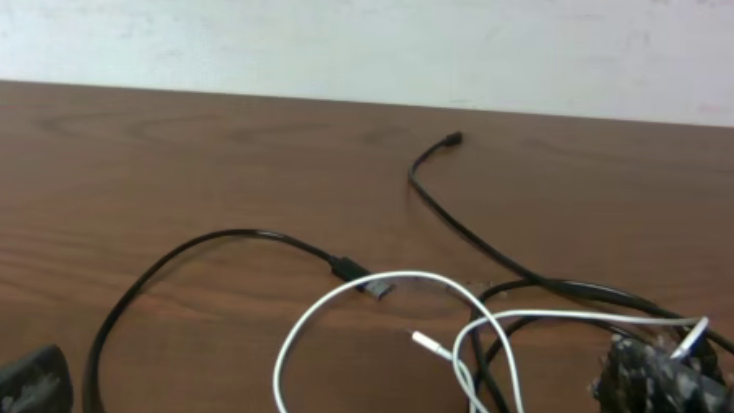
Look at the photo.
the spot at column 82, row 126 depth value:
52 cm.
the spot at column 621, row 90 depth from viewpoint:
60 cm.
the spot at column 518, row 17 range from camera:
56 cm.
